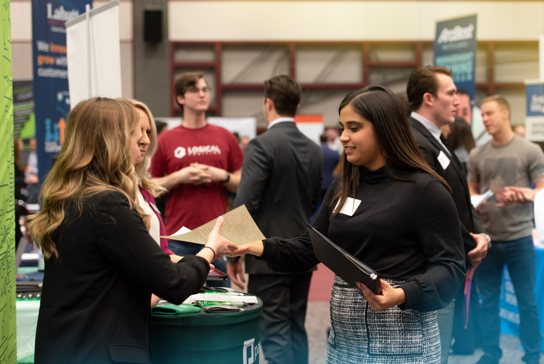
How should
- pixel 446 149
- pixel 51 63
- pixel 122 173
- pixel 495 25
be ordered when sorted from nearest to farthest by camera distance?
pixel 122 173 < pixel 446 149 < pixel 51 63 < pixel 495 25

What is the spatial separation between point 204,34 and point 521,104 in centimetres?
769

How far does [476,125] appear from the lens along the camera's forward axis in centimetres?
714

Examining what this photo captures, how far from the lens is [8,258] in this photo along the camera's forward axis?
155cm

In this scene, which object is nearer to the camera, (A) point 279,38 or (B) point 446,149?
(B) point 446,149

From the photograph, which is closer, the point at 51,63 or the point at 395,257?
the point at 395,257

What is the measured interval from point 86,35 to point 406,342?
215 centimetres

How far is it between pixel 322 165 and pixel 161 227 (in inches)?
49.5

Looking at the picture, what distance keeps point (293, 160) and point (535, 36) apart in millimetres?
10828

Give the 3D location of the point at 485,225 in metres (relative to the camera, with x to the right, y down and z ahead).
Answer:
(1.50, 0.30, 3.34)

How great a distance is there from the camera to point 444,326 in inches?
80.6

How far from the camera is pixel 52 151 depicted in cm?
364

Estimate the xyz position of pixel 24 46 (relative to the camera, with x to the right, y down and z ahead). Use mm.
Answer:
(-5589, -3068, 10758)

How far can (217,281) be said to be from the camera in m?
2.15

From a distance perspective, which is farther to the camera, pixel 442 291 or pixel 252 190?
pixel 252 190

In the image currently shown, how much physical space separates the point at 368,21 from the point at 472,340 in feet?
30.6

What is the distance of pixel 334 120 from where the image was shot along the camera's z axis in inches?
448

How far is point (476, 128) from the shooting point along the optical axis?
7.11m

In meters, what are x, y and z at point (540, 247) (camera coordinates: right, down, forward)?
(2.01, 0.49, 3.57)

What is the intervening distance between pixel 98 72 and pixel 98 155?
4.43 feet

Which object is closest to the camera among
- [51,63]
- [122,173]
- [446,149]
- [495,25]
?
[122,173]

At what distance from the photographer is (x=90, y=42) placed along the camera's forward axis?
8.14 feet

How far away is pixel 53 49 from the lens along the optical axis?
3480 mm
